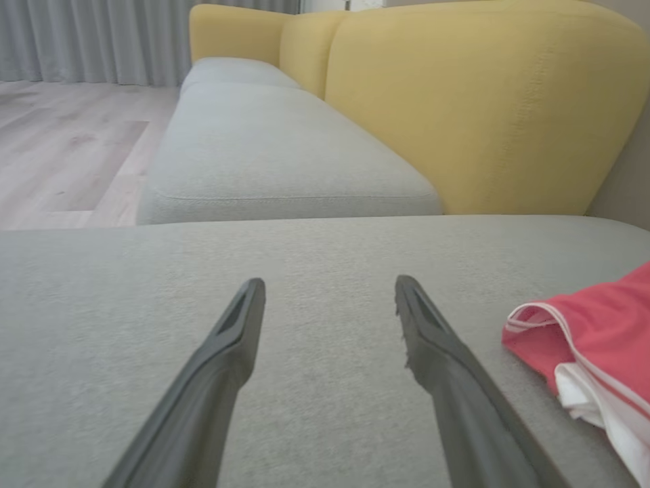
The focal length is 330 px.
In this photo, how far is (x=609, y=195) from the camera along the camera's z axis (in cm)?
68.0

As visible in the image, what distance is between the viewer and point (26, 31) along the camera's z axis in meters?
2.726

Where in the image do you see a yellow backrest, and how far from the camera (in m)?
(477, 101), 0.622 m

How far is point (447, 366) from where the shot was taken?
0.071 m

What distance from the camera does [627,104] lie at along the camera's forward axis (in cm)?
57.3

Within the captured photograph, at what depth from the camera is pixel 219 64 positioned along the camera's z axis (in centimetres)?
194.5

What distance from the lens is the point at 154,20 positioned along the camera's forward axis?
9.677 feet

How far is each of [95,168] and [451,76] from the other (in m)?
1.418

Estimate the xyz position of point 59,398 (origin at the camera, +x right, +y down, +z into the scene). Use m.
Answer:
(-0.150, 0.087, 0.178)

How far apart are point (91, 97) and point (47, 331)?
3009 millimetres

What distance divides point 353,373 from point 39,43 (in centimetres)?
400.6

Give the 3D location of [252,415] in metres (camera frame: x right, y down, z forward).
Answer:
(-0.041, 0.096, 0.181)

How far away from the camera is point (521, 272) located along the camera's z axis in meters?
0.335

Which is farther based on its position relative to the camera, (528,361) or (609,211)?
(609,211)

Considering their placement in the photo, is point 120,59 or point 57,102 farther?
point 120,59

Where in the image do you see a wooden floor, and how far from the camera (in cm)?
(15, 150), 147.1 cm

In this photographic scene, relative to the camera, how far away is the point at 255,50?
2.465 m

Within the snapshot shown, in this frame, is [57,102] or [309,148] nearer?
[309,148]

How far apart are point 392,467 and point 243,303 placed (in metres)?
0.137
